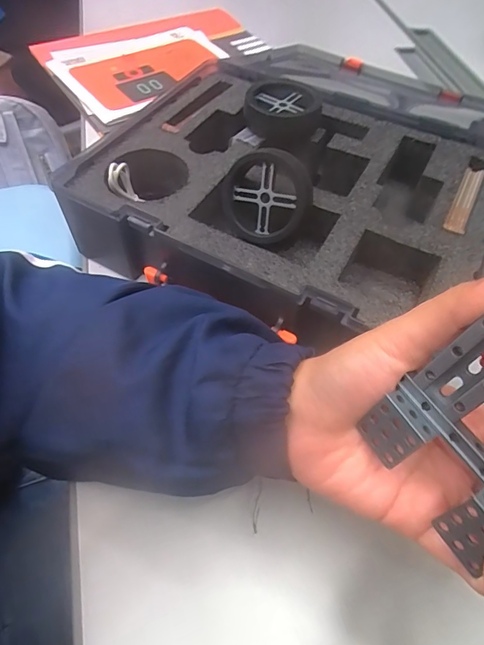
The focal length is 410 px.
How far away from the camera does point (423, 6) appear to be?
0.792 meters

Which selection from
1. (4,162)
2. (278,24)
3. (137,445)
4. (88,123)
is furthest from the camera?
(4,162)

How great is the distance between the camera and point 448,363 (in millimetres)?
165

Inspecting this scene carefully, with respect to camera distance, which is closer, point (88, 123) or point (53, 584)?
point (53, 584)

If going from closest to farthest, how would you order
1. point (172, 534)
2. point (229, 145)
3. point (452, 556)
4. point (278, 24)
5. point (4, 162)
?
point (452, 556) < point (172, 534) < point (229, 145) < point (278, 24) < point (4, 162)

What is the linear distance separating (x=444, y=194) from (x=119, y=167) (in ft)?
0.824

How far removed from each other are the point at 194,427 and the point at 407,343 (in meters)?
0.106

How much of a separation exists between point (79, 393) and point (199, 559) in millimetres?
120

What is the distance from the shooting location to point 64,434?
21.6cm

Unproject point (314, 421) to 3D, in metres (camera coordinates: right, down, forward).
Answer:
(0.033, 0.046, 0.192)

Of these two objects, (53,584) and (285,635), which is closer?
(285,635)

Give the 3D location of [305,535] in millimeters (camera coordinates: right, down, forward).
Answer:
(38, 127, 246)

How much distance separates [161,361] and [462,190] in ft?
0.894

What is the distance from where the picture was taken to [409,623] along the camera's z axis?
22.8 centimetres

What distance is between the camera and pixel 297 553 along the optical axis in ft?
0.793

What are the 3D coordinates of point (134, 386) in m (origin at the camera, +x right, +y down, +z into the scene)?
(-0.054, 0.032, 0.207)

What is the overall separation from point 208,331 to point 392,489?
0.385 feet

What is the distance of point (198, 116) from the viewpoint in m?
0.373

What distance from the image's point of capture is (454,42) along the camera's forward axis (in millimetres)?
850

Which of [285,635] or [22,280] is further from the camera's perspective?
[22,280]

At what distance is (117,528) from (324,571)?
12.3 cm

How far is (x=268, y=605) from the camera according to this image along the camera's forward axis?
0.759 feet

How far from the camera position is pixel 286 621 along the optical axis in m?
0.228
